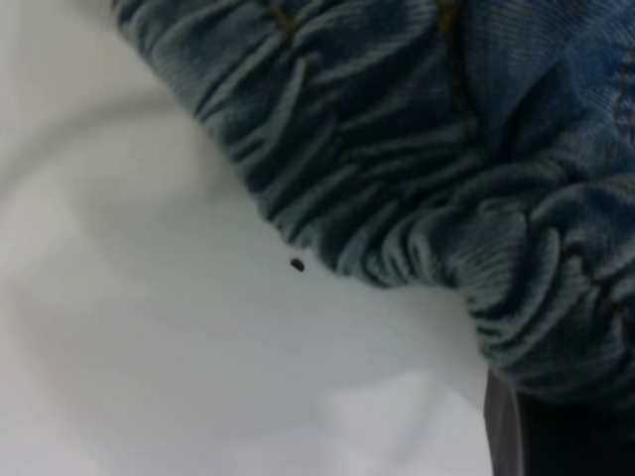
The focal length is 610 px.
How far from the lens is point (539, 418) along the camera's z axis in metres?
0.10

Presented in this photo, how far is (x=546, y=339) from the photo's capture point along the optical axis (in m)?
0.10

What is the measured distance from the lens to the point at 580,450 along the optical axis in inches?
3.56

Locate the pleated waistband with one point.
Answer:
[397, 178]
